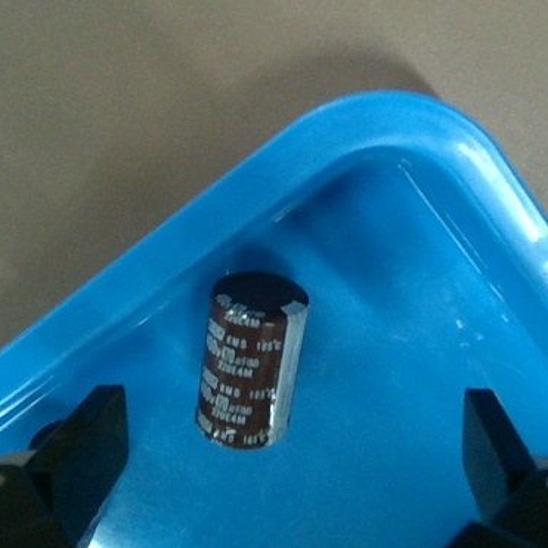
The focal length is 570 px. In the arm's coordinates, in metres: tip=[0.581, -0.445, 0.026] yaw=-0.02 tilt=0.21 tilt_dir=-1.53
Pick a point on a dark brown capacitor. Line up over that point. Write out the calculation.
Dark brown capacitor: at (251, 359)
Spot straight below the gripper: (296, 400)
Offset right in the image ≈ -0.011 m
Offset up in the image ≈ 0.019 m
Image right, in the arm's axes = (cos(yaw), sin(yaw)) = (cos(-0.02), sin(-0.02)) = (1.000, -0.020)
Image up, in the arm's axes = (-sin(yaw), cos(yaw)) = (0.020, 1.000)
Move = offset right × image right + offset up × image up = -0.011 × (1.000, -0.020) + 0.019 × (0.020, 1.000) = (-0.011, 0.019) m
Target = tip + move = (0.581, -0.445) + (-0.011, 0.019) = (0.570, -0.426) m
Length of the move = √((-0.011)² + 0.019²) = 0.022 m
Lined up to begin with (within 0.02 m)? 0.022 ≥ 0.02, so no
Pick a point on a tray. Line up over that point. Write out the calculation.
Tray: at (474, 160)
Spot straight below the gripper: (296, 400)
Offset right in the image ≈ 0.046 m
Offset up in the image ≈ 0.076 m
Image right, in the arm's axes = (cos(yaw), sin(yaw)) = (cos(-0.02), sin(-0.02)) = (1.000, -0.020)
Image up, in the arm's axes = (-sin(yaw), cos(yaw)) = (0.020, 1.000)
Move = offset right × image right + offset up × image up = 0.046 × (1.000, -0.020) + 0.076 × (0.020, 1.000) = (0.048, 0.075) m
Target = tip + move = (0.581, -0.445) + (0.048, 0.075) = (0.629, -0.370) m
Length of the move = √(0.048² + 0.075²) = 0.089 m
Lined up to begin with (within 0.02 m)? 0.089 ≥ 0.02, so no
